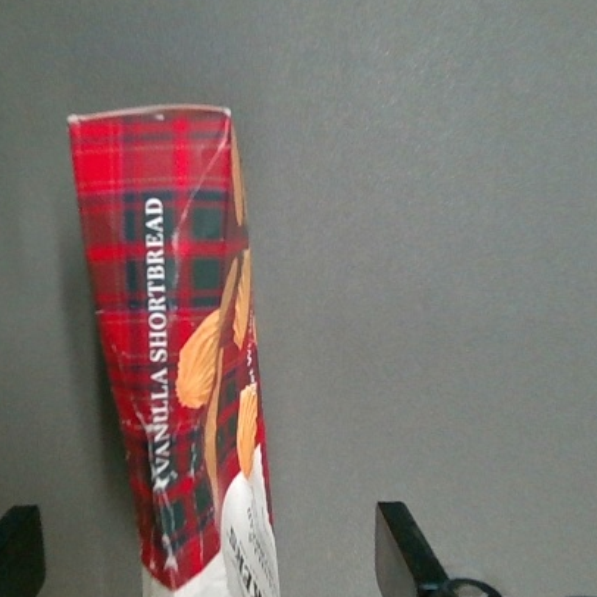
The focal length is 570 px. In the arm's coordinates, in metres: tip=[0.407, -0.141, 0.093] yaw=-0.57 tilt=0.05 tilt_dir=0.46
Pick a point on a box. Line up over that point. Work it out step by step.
Box: at (190, 408)
Spot straight below the gripper: (204, 509)
Offset right in the picture ≈ -0.002 m
Offset up in the picture ≈ 0.033 m
Picture right, in the arm's axes = (cos(yaw), sin(yaw)) = (cos(-0.57), sin(-0.57)) = (0.842, -0.540)
Picture up, in the arm's axes = (-sin(yaw), cos(yaw)) = (0.540, 0.842)
Move = offset right * picture right + offset up * picture up = -0.002 * (0.842, -0.540) + 0.033 * (0.540, 0.842) = (0.016, 0.029) m
New position = tip + move = (0.407, -0.141) + (0.016, 0.029) = (0.423, -0.112) m
Distance to move = sqrt(0.016^2 + 0.029^2) = 0.033 m
Lined up before moving (within 0.02 m)? 0.033 >= 0.02, so no
